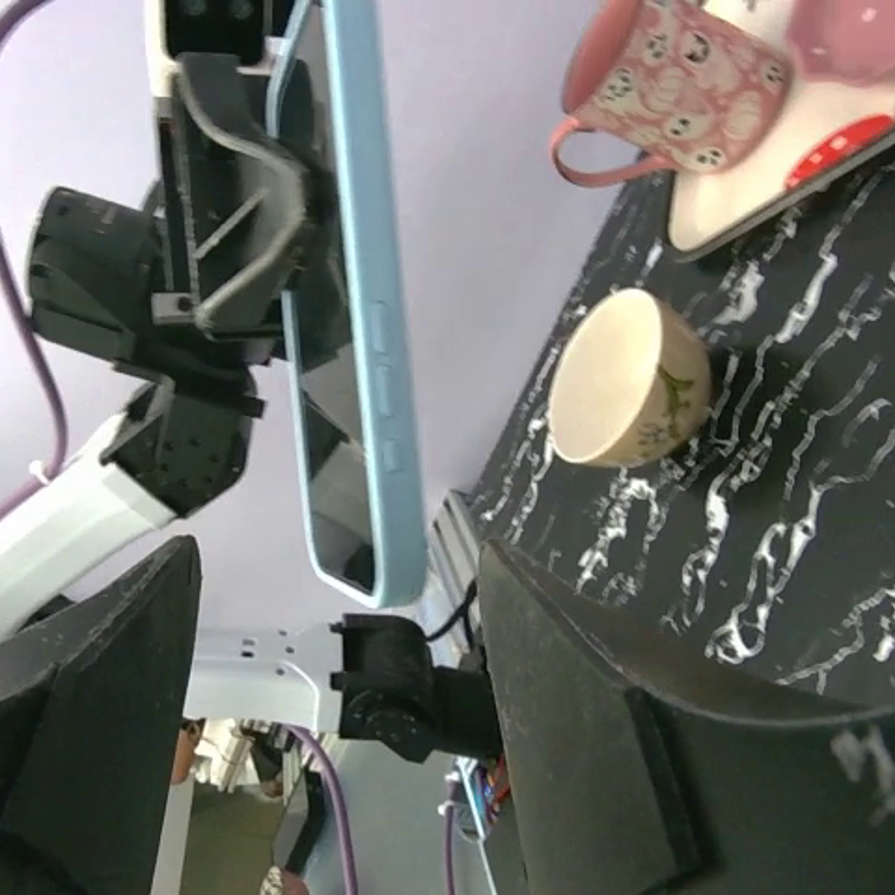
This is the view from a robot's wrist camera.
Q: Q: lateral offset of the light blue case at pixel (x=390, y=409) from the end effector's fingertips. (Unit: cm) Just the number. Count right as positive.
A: 1.1
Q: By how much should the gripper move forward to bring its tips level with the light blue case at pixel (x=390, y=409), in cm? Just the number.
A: 2.9
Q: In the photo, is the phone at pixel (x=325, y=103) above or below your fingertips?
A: above
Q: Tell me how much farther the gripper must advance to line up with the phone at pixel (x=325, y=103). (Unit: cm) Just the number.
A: 8.9
